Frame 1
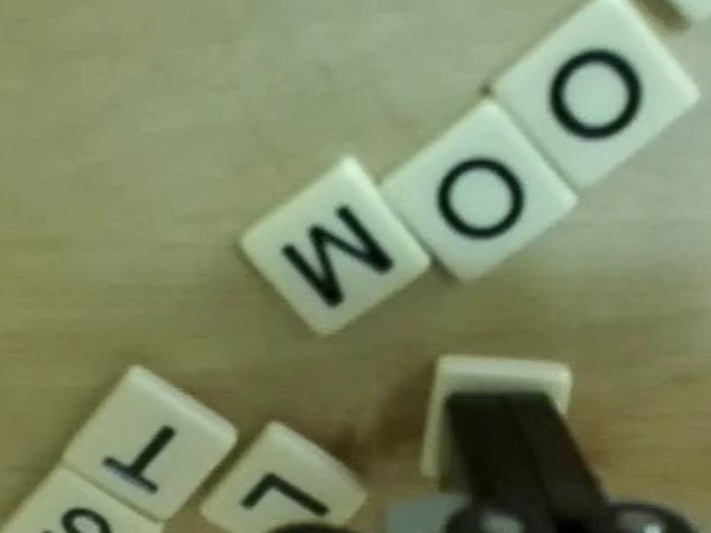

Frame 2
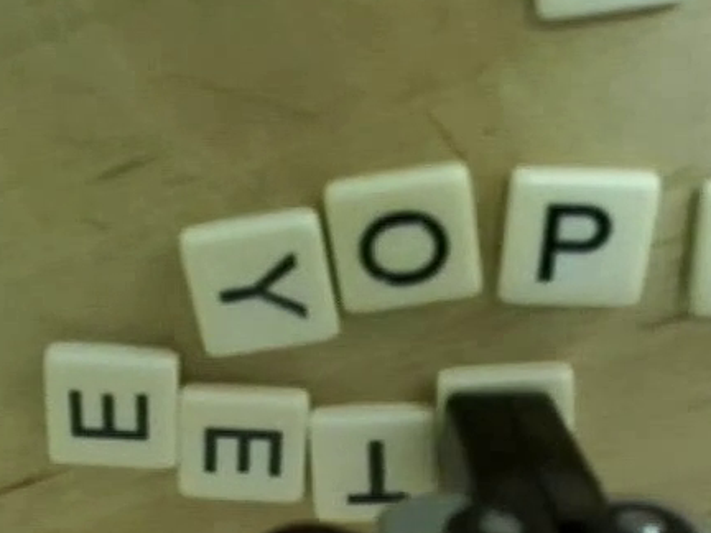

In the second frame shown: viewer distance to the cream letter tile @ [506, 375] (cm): 17
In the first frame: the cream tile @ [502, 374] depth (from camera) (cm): 17
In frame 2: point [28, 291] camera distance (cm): 16
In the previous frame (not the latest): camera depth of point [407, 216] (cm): 16
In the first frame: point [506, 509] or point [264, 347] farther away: point [264, 347]
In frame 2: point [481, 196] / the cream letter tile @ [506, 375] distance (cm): 3
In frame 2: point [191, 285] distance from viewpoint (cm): 16
